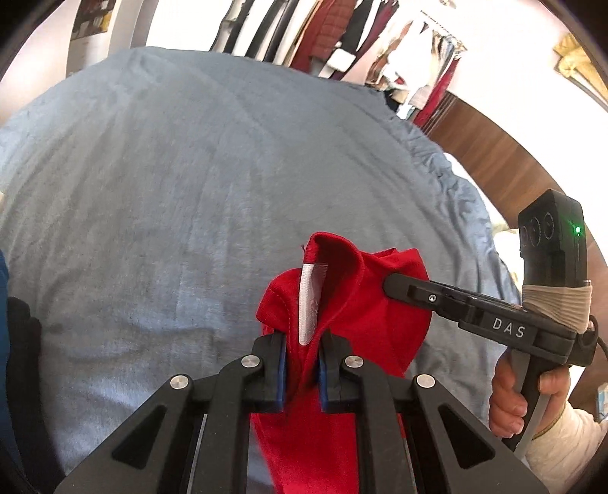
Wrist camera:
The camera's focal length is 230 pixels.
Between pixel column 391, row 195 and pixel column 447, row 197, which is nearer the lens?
pixel column 391, row 195
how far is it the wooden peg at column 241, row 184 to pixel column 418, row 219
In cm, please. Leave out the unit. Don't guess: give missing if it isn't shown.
missing
